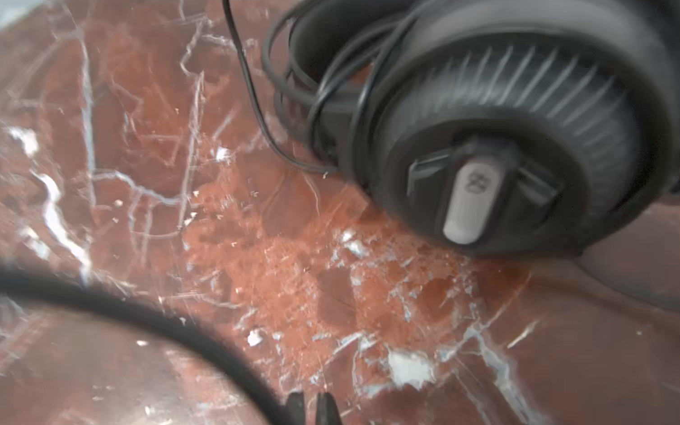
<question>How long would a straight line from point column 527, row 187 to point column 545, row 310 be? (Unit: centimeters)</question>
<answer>Roughly 8.0 centimeters in a straight line.</answer>
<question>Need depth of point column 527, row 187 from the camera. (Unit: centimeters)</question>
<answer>It's roughly 10.4 centimeters from the lens.</answer>
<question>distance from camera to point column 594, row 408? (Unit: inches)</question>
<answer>Depth: 5.3 inches.</answer>
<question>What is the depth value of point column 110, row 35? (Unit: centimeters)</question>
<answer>Estimated at 30.1 centimeters.</answer>
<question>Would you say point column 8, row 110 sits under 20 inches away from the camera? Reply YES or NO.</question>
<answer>YES</answer>
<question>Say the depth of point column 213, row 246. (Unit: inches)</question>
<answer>Looks like 7.1 inches.</answer>
